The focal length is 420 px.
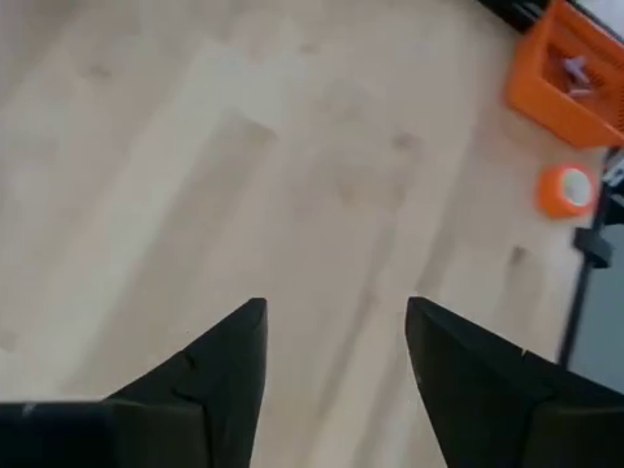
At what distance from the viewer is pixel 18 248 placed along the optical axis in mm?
295

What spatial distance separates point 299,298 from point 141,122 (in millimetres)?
198

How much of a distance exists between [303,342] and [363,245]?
105 millimetres

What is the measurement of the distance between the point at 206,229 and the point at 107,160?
9.4 centimetres

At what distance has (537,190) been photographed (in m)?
0.484

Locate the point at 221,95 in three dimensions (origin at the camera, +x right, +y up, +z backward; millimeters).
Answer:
(-80, 122, -371)

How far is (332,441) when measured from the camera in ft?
1.161

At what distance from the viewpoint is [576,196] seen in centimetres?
48.8

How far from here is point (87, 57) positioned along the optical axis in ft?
1.101

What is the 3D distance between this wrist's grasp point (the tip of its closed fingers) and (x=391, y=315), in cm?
29.7

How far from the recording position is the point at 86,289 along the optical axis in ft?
1.006

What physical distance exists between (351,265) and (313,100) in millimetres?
161

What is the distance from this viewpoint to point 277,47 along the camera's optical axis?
39.9cm

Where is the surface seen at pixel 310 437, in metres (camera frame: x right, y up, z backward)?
(-0.002, -0.169, -0.347)

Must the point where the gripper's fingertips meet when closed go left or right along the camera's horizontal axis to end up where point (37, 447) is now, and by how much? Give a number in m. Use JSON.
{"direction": "left", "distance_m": 0.030}

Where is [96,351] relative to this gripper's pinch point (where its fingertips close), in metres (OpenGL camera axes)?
(-0.165, -0.067, -0.193)

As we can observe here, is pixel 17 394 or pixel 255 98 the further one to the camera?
pixel 255 98

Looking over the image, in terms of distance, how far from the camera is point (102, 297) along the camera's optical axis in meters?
0.310

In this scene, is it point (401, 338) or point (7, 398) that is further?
point (401, 338)

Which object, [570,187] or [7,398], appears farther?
[570,187]

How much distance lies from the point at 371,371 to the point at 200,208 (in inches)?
8.12

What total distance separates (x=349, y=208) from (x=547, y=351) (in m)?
0.268

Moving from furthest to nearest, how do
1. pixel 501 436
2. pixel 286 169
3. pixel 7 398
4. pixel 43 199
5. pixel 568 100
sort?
pixel 568 100 → pixel 286 169 → pixel 43 199 → pixel 7 398 → pixel 501 436

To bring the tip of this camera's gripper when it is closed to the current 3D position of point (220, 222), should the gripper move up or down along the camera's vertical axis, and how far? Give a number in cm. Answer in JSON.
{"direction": "up", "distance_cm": 2.9}

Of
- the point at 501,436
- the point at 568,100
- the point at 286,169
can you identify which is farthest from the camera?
the point at 568,100

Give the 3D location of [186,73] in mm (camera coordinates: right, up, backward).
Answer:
(-110, 140, -363)

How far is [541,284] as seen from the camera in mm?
464
